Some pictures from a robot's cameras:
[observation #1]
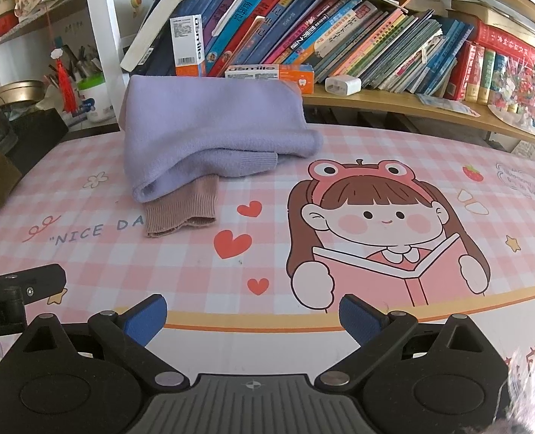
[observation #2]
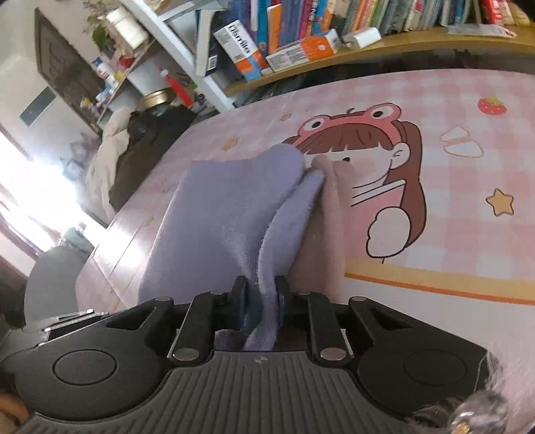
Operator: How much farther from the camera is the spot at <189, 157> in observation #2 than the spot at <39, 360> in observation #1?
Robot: 47.2 cm
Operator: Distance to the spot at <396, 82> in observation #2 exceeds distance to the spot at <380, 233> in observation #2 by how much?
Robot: 10.4 cm
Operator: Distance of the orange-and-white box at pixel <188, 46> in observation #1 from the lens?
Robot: 38.2 cm
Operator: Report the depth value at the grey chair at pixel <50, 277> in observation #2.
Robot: 52.8 cm
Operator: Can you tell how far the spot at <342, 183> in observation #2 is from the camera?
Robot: 21.5 cm
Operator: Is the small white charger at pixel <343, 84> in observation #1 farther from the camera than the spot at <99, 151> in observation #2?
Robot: No
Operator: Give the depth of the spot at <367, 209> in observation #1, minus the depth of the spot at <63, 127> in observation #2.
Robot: -162.8 cm
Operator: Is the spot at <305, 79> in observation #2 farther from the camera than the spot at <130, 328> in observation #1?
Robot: Yes
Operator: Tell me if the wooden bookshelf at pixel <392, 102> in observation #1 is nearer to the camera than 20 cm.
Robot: No
